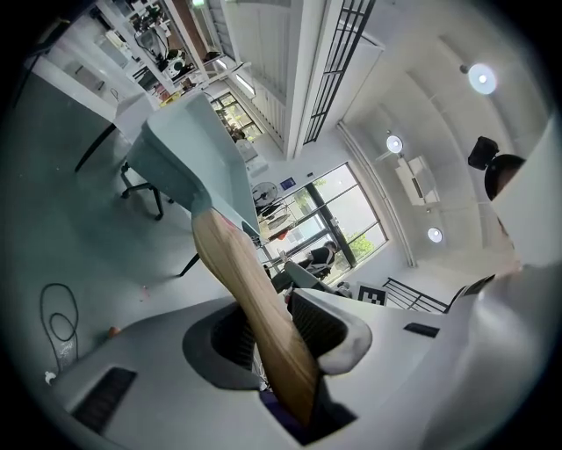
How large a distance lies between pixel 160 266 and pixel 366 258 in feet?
17.738

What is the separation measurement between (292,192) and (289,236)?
1492mm

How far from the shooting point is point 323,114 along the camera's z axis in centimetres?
287.2

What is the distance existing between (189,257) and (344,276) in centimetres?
462.5

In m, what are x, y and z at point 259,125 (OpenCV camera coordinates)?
(-0.766, -3.719, 4.226)

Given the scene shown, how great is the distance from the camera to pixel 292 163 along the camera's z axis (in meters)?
4.181

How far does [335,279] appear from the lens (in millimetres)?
4384

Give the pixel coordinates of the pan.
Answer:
[190, 148]

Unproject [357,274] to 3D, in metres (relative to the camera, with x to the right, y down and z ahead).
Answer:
(2.739, 1.758, 4.115)

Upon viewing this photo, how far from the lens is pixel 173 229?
118.1 cm

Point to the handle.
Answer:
[255,299]

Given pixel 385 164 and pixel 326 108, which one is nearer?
pixel 326 108

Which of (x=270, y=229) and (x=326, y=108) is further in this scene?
(x=270, y=229)

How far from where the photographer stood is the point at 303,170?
4.195m

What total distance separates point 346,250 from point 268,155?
429.1 centimetres

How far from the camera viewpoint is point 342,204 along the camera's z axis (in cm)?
440.4

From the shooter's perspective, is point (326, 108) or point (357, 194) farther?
point (357, 194)

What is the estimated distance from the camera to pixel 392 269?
13.515 ft

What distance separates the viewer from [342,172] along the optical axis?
438.5 centimetres
